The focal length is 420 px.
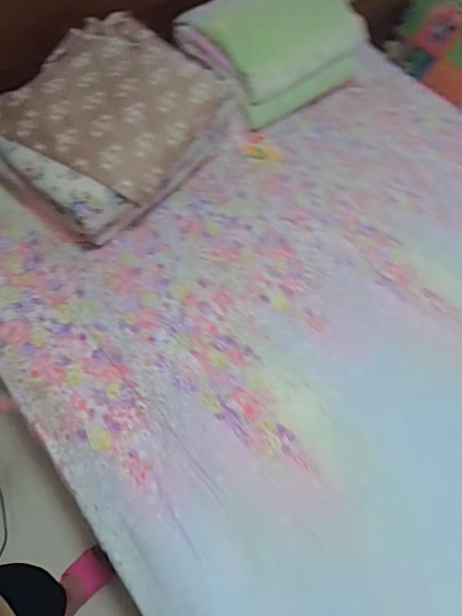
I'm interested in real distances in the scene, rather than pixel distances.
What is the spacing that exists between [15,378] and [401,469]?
2.957ft

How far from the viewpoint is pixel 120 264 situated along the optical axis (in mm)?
1147

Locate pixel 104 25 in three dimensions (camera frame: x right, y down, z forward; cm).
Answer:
(-36.6, -81.6, 119.3)

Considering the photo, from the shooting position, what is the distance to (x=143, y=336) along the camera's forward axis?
1056mm

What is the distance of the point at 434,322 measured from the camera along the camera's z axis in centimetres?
118.0

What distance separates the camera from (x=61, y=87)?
1.086 meters

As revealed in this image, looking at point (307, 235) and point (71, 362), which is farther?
point (307, 235)

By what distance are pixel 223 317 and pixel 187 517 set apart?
49.0 cm

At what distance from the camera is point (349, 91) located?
1.598 meters

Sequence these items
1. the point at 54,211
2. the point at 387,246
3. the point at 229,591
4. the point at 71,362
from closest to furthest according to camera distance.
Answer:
1. the point at 229,591
2. the point at 71,362
3. the point at 54,211
4. the point at 387,246

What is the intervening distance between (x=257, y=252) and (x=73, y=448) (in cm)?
70.6

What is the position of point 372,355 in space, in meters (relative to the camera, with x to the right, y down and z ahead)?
(0.369, 0.125, 1.117)

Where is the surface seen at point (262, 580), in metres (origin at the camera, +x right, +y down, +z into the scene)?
(0.061, 0.530, 0.821)

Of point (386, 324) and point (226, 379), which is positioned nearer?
point (226, 379)

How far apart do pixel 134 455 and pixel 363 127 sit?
1352 mm

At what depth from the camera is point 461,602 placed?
2.725 ft

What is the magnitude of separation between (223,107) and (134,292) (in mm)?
587

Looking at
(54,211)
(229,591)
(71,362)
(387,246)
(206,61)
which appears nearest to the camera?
(229,591)

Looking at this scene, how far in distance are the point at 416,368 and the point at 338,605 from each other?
58.4cm

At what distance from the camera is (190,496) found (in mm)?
879

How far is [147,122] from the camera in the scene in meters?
1.066

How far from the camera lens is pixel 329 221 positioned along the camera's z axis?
4.217ft
